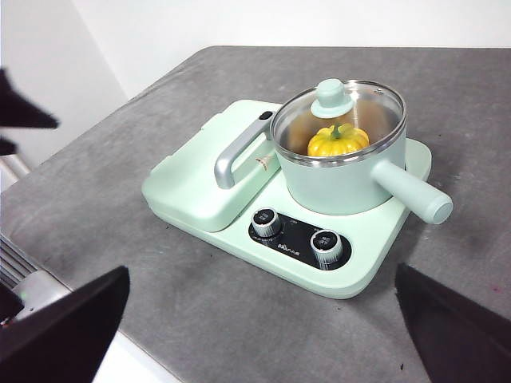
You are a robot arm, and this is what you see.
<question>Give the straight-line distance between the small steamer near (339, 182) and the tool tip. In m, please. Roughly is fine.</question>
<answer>approx. 0.28 m</answer>
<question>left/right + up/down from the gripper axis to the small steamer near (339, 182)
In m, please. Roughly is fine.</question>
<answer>right: 0.08 m / down: 0.06 m</answer>
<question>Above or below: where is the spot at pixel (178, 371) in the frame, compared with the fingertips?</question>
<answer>below</answer>
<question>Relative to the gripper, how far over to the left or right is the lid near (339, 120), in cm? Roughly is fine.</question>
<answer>right: 10 cm</answer>
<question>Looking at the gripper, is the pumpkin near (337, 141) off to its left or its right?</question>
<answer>right</answer>
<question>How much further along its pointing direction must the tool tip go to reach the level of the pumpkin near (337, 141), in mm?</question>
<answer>approx. 337 mm</answer>
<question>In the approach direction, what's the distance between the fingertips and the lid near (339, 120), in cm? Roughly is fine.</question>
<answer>approx. 35 cm</answer>
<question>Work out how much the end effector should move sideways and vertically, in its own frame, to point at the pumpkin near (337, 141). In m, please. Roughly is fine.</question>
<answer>right: 0.09 m / down: 0.03 m</answer>
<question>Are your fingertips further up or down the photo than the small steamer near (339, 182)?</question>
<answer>down</answer>
